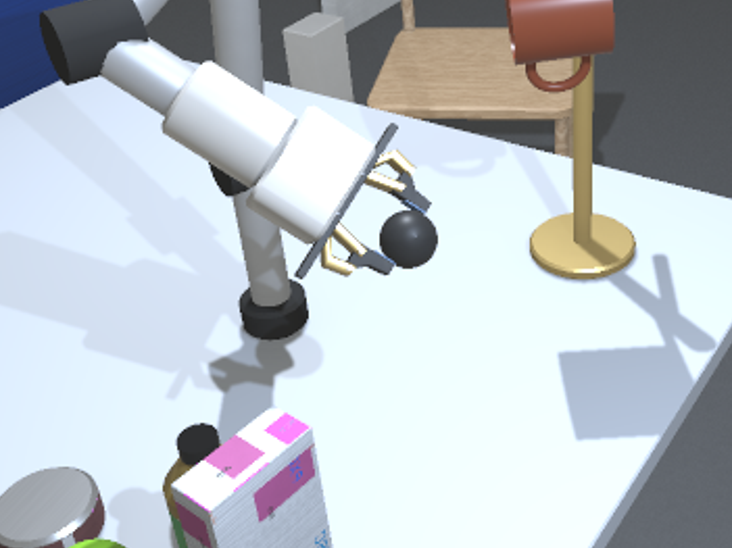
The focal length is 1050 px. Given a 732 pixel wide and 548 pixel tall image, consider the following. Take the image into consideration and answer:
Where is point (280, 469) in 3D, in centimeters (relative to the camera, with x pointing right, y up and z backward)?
(-5.5, -12.7, -71.0)

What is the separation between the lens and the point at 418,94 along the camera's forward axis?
7.206 ft

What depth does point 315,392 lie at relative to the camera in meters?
1.02

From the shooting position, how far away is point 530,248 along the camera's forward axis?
115.9 centimetres

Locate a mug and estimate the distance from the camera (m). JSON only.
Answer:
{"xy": [559, 13], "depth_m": 0.852}

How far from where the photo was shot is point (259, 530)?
0.72 metres

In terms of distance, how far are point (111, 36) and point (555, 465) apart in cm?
50.6

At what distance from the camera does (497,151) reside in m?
1.36

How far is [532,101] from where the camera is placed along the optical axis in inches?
83.58

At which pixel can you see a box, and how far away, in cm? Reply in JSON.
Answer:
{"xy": [261, 544], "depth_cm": 72.3}

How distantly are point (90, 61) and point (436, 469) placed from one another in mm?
450

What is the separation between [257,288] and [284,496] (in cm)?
38.0

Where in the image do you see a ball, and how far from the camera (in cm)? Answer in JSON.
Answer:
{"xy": [407, 238], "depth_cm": 74.8}

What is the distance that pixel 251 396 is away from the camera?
103.2 centimetres

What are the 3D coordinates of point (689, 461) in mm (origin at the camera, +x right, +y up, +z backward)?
(587, -341, -1904)

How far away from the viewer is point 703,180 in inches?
104.70
